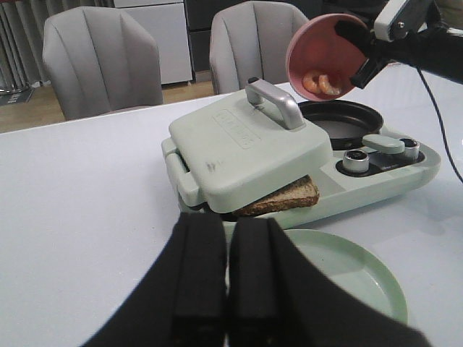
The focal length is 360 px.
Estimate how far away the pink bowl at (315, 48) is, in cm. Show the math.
True size ≈ 12.2 cm
Edges: (323, 99), (327, 14)
Size in the image = √((327 − 323)² + (99 − 14)²) = 85 px
Distance from the camera = focal length × true size ÷ size in the image = 360 × 12.2 ÷ 85 = 51.7 cm
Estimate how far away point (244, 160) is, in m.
0.421
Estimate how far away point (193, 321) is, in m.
0.074
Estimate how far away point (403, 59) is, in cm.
45.2
